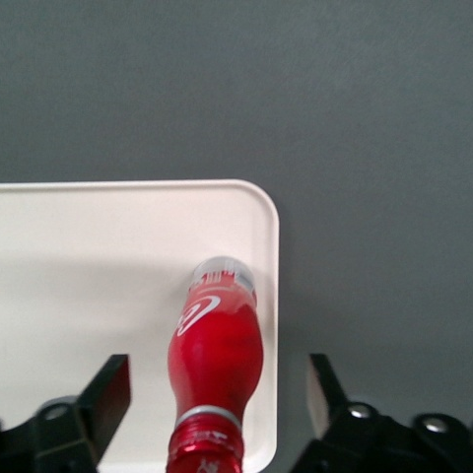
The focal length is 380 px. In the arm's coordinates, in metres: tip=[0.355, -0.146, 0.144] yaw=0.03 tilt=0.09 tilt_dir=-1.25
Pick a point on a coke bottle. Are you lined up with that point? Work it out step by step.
Coke bottle: at (215, 352)
Where the gripper would land: (216, 330)
Gap right in the image ≈ 0.000 m
Gap up in the image ≈ -0.005 m
Image right, in the arm's axes = (cos(yaw), sin(yaw)) = (cos(0.03), sin(0.03)) = (1.000, 0.030)
Image up, in the arm's axes = (-sin(yaw), cos(yaw)) = (-0.030, 1.000)
Move = gap right * image right + gap up * image up = 0.000 * (1.000, 0.030) + (-0.005) * (-0.030, 1.000) = (0.000, -0.005) m
New position = tip + move = (0.355, -0.146) + (0.000, -0.005) = (0.355, -0.151) m
Length of the move = sqrt(0.000^2 + (-0.005)^2) = 0.005 m
Lined up (within 0.02 m)? 0.005 < 0.02, so yes
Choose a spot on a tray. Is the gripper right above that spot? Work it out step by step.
Tray: at (46, 280)
Where the gripper would land: (216, 330)
Gap right in the image ≈ -0.140 m
Gap up in the image ≈ -0.011 m, ignoring height (the point only appears above the landing spot because of the viewpoint)
Image right, in the arm's axes = (cos(yaw), sin(yaw)) = (cos(0.03), sin(0.03)) = (1.000, 0.030)
Image up, in the arm's axes = (-sin(yaw), cos(yaw)) = (-0.030, 1.000)
Move = gap right * image right + gap up * image up = -0.140 * (1.000, 0.030) + (-0.011) * (-0.030, 1.000) = (-0.140, -0.015) m
New position = tip + move = (0.355, -0.146) + (-0.140, -0.015) = (0.215, -0.161) m
Length of the move = sqrt((-0.140)^2 + (-0.015)^2) = 0.141 m
Lined up (within 0.02 m)? 0.141 >= 0.02, so no
